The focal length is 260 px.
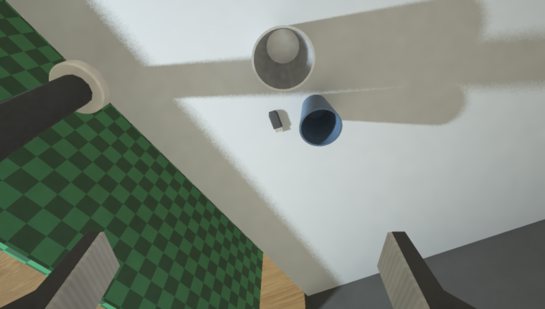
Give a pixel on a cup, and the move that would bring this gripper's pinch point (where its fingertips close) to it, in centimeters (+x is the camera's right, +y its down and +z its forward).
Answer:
(283, 58), offset (2.7, -19.4, 32.1)

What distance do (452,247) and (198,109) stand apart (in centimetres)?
69.0

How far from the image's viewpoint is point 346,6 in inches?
15.34

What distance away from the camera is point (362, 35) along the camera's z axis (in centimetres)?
40.9

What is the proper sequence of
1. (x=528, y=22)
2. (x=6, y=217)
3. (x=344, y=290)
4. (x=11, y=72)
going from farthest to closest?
(x=344, y=290)
(x=11, y=72)
(x=6, y=217)
(x=528, y=22)

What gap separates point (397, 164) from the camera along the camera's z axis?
21.07 inches

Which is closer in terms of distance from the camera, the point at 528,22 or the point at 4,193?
the point at 528,22

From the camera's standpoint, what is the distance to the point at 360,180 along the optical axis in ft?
1.84

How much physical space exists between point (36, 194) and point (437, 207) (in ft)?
2.68

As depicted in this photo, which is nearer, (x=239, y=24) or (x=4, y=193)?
(x=239, y=24)

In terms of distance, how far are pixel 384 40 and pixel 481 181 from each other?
0.38 metres

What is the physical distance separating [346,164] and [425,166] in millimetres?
161

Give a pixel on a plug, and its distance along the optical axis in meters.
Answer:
(275, 121), 0.483 meters

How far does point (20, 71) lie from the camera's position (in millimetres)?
569

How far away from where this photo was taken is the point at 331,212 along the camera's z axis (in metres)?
0.61

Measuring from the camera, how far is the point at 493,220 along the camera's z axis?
61.0 cm

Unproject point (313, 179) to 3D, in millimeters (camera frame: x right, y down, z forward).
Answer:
(88, 53, 561)

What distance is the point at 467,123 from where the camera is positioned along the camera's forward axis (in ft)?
1.59

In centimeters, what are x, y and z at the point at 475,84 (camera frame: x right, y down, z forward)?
(34.3, -11.7, 44.5)
